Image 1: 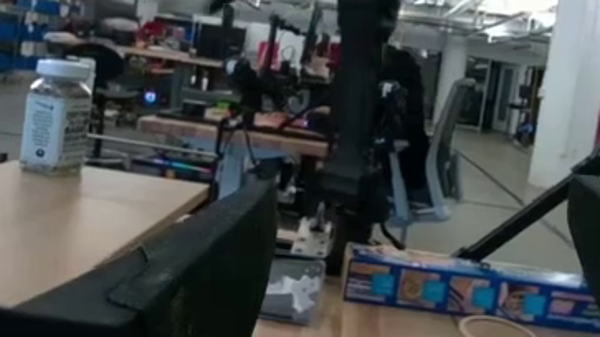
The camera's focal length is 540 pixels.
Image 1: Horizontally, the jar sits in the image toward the left.
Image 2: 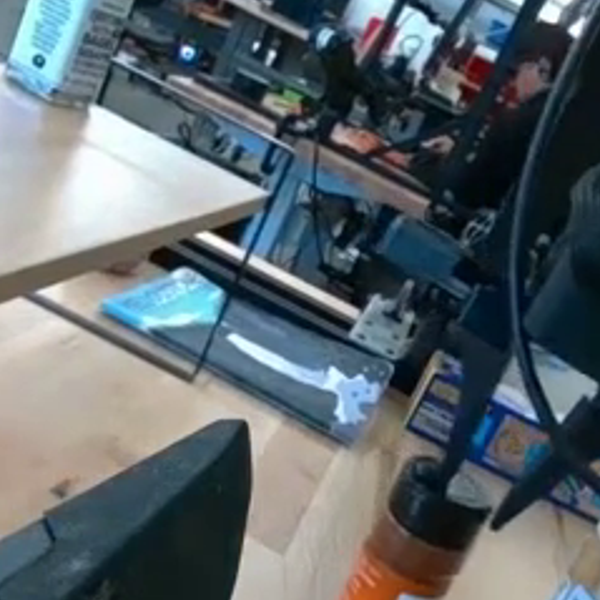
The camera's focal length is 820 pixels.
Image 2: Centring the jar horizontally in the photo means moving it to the right.
